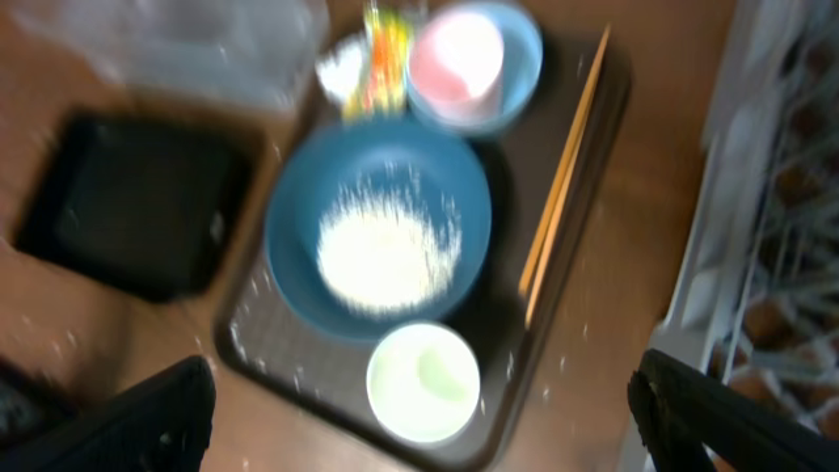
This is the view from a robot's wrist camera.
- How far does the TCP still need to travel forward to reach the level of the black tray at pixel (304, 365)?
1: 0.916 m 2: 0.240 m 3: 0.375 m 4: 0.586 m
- 2
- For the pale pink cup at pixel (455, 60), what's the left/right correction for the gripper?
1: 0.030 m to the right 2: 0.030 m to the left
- 1
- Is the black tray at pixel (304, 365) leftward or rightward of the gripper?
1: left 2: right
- 1
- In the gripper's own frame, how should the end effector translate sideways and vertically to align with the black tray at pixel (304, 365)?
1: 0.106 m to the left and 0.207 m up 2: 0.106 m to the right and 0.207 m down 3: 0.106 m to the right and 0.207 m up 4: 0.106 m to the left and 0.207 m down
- 4
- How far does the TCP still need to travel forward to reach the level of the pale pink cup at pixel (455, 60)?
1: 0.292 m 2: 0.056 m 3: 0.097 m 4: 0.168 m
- 1
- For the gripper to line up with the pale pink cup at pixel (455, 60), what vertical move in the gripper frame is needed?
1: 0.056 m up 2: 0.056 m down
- 1
